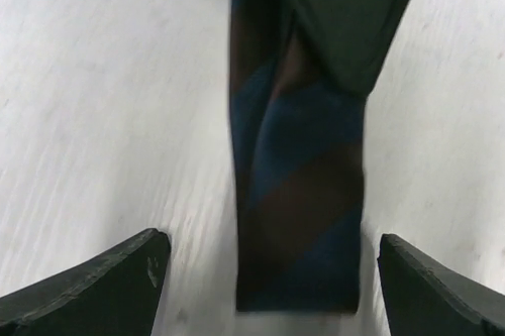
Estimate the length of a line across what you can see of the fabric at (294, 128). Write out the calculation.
True size: about 4.8 cm
Opposite edges: (231, 128), (363, 128)
Apparent size = 363 - 231 = 132 px
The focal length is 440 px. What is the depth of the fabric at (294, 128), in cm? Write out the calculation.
Distance = focal length * true size / apparent size = 440 * 4.8 / 132 = 16.0 cm
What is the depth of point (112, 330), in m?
0.11
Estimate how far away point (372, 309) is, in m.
0.16
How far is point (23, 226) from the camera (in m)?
0.15
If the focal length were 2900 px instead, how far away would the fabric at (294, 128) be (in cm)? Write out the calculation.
Distance = focal length * true size / apparent size = 2900 * 4.8 / 132 = 105.5 cm
